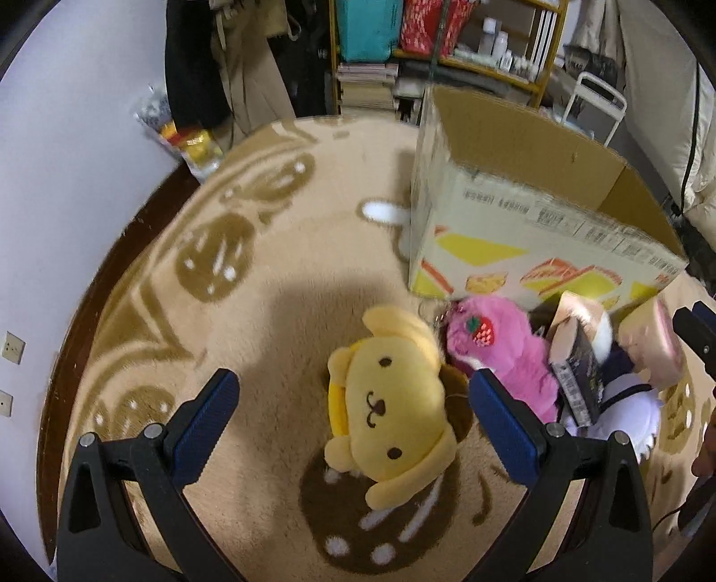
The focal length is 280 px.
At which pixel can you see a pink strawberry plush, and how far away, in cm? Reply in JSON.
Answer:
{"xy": [496, 353], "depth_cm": 14.3}

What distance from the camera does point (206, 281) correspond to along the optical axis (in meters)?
0.228

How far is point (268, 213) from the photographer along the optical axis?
253 mm

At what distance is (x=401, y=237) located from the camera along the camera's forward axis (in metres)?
0.231

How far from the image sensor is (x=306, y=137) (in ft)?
1.102

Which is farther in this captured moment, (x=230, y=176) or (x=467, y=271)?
(x=230, y=176)

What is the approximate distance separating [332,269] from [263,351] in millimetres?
82

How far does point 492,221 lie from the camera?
127 mm

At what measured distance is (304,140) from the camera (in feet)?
1.084

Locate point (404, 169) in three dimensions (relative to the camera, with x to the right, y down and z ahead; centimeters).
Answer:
(5.5, -13.6, 28.0)

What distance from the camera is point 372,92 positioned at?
0.733 meters

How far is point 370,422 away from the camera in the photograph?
12.4 centimetres

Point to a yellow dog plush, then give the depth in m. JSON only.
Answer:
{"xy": [391, 414], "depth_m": 0.123}

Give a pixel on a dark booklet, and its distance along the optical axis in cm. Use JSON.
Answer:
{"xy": [577, 376], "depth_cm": 12.2}

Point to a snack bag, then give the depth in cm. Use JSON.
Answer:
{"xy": [178, 134], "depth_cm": 66.0}

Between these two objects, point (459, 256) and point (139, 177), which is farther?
point (139, 177)

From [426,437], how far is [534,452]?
0.072 m

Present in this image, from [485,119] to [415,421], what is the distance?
0.246 meters

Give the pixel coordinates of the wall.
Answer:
(66, 134)

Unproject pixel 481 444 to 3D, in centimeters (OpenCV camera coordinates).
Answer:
(8.8, 10.6, 15.5)

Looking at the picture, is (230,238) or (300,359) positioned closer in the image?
(300,359)

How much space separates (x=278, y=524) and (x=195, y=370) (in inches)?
5.19
